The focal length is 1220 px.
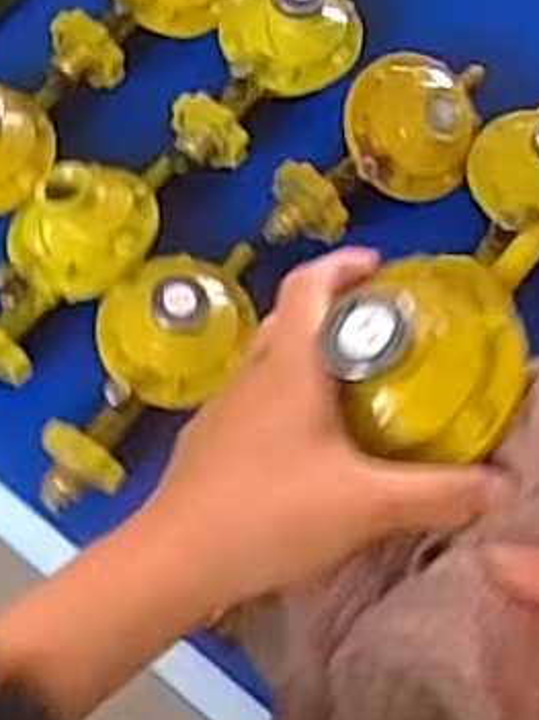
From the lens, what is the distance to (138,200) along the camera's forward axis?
66.0cm

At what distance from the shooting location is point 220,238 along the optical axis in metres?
0.696

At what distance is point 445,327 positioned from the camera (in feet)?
1.350

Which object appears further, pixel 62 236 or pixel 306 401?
pixel 62 236

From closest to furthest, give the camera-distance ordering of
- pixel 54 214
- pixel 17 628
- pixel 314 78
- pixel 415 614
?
pixel 17 628 < pixel 415 614 < pixel 54 214 < pixel 314 78

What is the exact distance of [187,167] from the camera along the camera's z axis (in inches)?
26.89

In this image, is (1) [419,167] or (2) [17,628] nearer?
(2) [17,628]

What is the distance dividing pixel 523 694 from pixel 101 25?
453 millimetres

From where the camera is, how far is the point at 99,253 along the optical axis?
640 millimetres

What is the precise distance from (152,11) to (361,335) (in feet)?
1.230

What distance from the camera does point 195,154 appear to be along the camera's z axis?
2.231ft

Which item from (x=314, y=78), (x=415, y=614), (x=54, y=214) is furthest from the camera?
(x=314, y=78)

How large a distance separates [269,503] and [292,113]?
1.272ft

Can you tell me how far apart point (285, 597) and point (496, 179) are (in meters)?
0.358

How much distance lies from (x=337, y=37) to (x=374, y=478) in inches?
15.04

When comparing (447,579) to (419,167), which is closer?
(447,579)

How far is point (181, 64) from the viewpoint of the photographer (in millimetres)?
713

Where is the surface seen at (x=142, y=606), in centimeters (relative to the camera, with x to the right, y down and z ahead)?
(-3.6, 6.9, 34.7)

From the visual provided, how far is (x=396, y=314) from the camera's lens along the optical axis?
398 millimetres

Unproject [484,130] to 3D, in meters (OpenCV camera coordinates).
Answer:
(0.123, -0.131, 0.696)

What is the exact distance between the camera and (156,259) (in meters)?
0.654

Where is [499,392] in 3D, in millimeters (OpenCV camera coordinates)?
(76, 11, 409)

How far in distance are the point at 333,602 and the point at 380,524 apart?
0.030 meters
